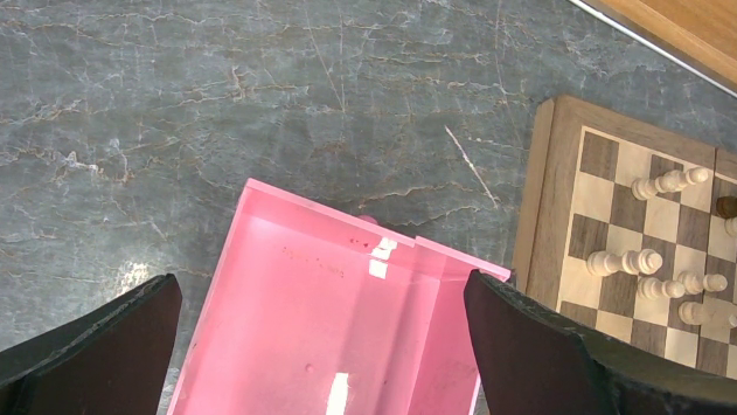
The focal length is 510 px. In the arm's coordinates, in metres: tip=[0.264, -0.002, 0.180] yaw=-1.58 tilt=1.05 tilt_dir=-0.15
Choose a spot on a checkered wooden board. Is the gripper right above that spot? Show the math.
Checkered wooden board: at (672, 225)
Spot straight below the gripper: (257, 295)
Error right in the picture: about 0.300 m
Error up in the picture: about 0.051 m
Picture right, in the arm's axes = (cos(yaw), sin(yaw)) = (cos(-1.58), sin(-1.58)) = (-0.009, -1.000)
Picture up, in the arm's axes = (-sin(yaw), cos(yaw)) = (1.000, -0.009)
Move = error right * picture right + error up * picture up = 0.300 * (-0.009, -1.000) + 0.051 * (1.000, -0.009) = (0.048, -0.300) m
Target = tip + move = (0.264, -0.002) + (0.048, -0.300) = (0.312, -0.302) m
Distance to move = sqrt(0.048^2 + (-0.300)^2) = 0.304 m
Lined up (within 0.02 m)? 0.304 >= 0.02, so no
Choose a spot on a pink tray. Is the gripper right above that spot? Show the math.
Pink tray: at (321, 408)
Spot straight below the gripper: (257, 295)
Error right in the picture: about 0.041 m
Error up in the picture: about -0.069 m
Picture right, in the arm's axes = (cos(yaw), sin(yaw)) = (cos(-1.58), sin(-1.58)) = (-0.009, -1.000)
Picture up, in the arm's axes = (-sin(yaw), cos(yaw)) = (1.000, -0.009)
Move = error right * picture right + error up * picture up = 0.041 * (-0.009, -1.000) + (-0.069) * (1.000, -0.009) = (-0.069, -0.040) m
Target = tip + move = (0.264, -0.002) + (-0.069, -0.040) = (0.195, -0.042) m
Distance to move = sqrt((-0.069)^2 + (-0.040)^2) = 0.080 m
Lined up (within 0.02 m)? 0.080 >= 0.02, so no
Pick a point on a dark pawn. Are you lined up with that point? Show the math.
Dark pawn: at (730, 205)
Spot straight below the gripper: (257, 295)
Error right in the picture: about 0.352 m
Error up in the picture: about 0.067 m
Picture right, in the arm's axes = (cos(yaw), sin(yaw)) = (cos(-1.58), sin(-1.58)) = (-0.009, -1.000)
Picture up, in the arm's axes = (-sin(yaw), cos(yaw)) = (1.000, -0.009)
Move = error right * picture right + error up * picture up = 0.352 * (-0.009, -1.000) + 0.067 * (1.000, -0.009) = (0.064, -0.353) m
Target = tip + move = (0.264, -0.002) + (0.064, -0.353) = (0.328, -0.355) m
Distance to move = sqrt(0.064^2 + (-0.353)^2) = 0.359 m
Lined up (within 0.02 m)? 0.359 >= 0.02, so no
